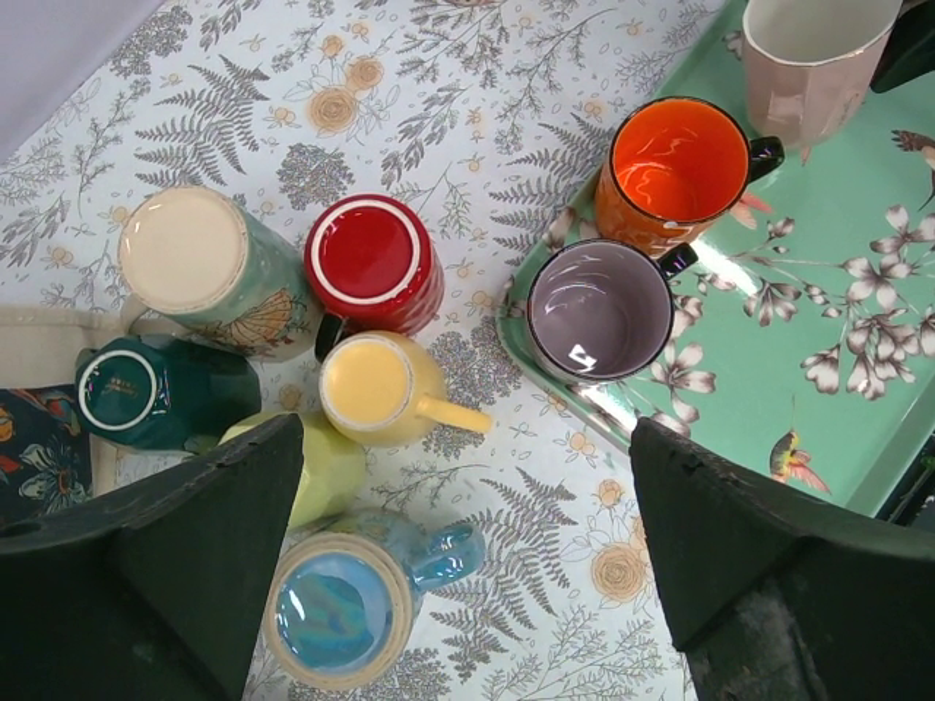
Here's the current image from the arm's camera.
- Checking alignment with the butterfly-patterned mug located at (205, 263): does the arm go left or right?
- left
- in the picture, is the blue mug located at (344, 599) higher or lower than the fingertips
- lower
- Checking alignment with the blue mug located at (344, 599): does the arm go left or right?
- left
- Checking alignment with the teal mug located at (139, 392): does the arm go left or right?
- left
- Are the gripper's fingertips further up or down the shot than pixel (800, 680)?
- up
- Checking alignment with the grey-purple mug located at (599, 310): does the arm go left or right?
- right
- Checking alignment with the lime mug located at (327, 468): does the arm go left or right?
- left
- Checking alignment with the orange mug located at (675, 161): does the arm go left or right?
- right
